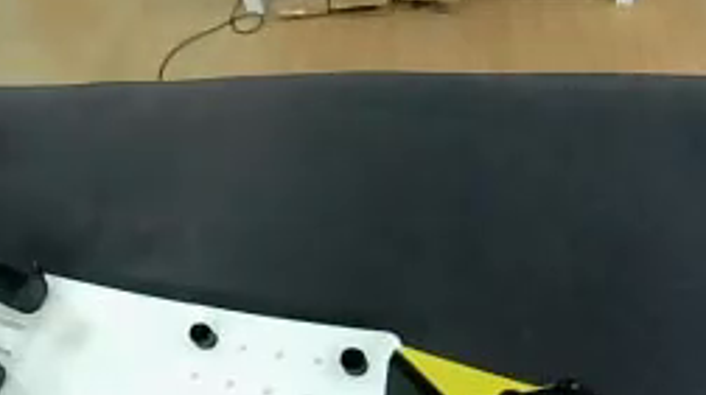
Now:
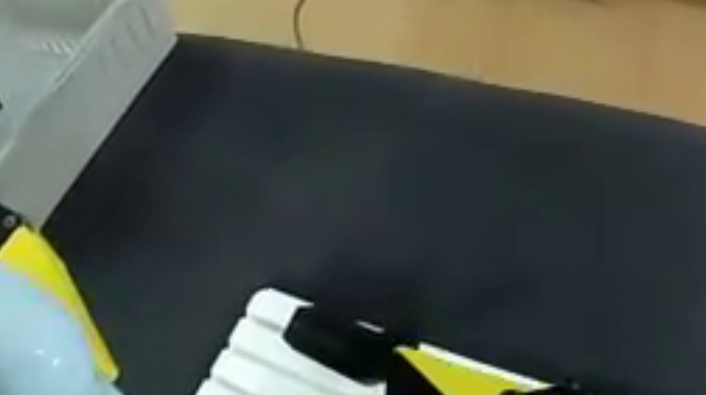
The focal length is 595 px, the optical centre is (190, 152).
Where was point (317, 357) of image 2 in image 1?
out of view
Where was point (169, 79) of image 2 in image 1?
out of view
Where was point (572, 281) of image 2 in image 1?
[206, 219]
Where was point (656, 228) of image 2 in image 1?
[292, 164]
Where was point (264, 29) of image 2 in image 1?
hidden
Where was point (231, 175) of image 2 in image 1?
out of view
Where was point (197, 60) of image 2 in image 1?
out of view
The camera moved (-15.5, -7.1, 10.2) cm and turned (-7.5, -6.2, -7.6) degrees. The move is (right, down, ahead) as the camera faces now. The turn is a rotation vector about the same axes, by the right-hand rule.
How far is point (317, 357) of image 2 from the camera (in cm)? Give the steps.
Match in image 1: out of view, so can't triangulate
Depth by eye ≈ 26.6 cm
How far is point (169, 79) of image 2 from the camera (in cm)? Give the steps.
Match in image 1: out of view, so can't triangulate
Depth by eye ≈ 47.5 cm
